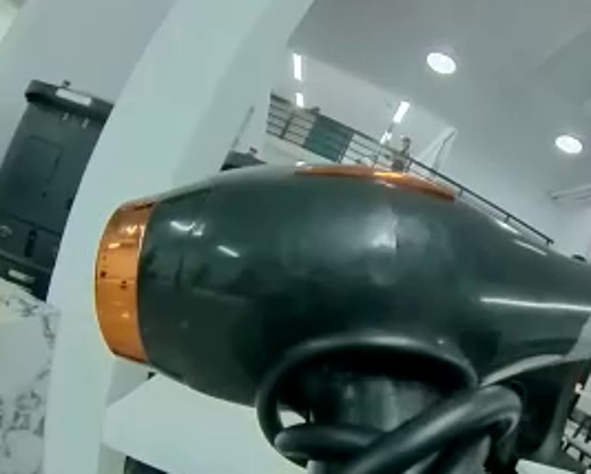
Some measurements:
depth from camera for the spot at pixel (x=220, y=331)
Approximately 10.1 cm.
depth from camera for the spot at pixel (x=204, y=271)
Approximately 10.1 cm.
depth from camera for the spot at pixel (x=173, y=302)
Approximately 10.5 cm.
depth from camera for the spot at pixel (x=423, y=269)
Approximately 8.9 cm.
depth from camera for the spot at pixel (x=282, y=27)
Approximately 92.3 cm.
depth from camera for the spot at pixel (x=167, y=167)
Approximately 75.5 cm.
